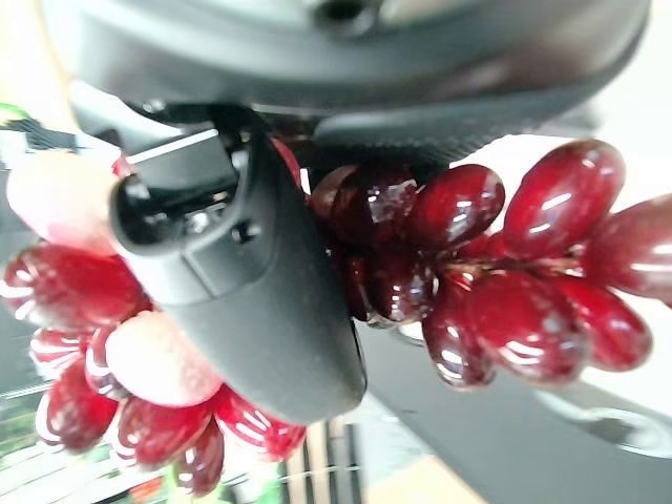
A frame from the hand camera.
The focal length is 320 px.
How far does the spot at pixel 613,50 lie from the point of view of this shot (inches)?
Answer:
I'd estimate 1.8 in.
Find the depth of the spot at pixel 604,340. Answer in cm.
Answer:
Roughly 7.7 cm.
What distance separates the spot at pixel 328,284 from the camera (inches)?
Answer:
I'd say 2.7 in.
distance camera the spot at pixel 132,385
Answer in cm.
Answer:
I'd say 7.8 cm.
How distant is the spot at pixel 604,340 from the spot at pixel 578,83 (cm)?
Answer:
Roughly 6.2 cm in a straight line.
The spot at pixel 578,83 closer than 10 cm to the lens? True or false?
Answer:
True
